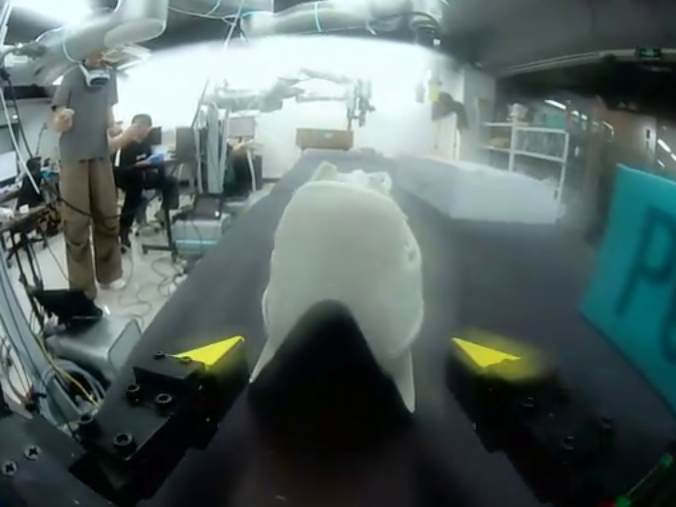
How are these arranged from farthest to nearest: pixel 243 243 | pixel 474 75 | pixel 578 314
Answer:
pixel 474 75
pixel 243 243
pixel 578 314

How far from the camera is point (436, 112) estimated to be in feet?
14.232

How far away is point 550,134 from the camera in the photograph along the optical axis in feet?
8.569

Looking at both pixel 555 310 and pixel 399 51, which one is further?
pixel 399 51

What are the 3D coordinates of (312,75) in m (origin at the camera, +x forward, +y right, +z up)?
(1.481, -0.168, 1.091)

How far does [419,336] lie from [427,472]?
110 millimetres

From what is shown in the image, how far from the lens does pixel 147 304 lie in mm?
1392

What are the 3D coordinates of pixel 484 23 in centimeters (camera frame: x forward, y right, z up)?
(274.1, 218.6, 346.9)

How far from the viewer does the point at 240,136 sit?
4199mm

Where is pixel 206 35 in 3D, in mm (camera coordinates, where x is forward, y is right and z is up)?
(3005, -2098, 3308)

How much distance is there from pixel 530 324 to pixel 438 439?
149 millimetres

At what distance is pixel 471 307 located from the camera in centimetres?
23.2

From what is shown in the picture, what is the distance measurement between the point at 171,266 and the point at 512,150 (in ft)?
15.020

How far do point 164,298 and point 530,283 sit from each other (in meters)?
1.783

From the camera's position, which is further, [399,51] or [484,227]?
[399,51]

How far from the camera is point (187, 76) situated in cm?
323.5

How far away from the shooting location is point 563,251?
1.225 ft

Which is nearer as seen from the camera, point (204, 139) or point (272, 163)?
point (204, 139)

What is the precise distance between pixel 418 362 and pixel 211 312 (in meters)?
0.163

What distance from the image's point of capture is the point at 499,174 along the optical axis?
0.491 metres

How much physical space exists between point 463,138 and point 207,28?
15.944 ft

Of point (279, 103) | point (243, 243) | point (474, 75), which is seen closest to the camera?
point (243, 243)

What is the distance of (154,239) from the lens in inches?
88.02
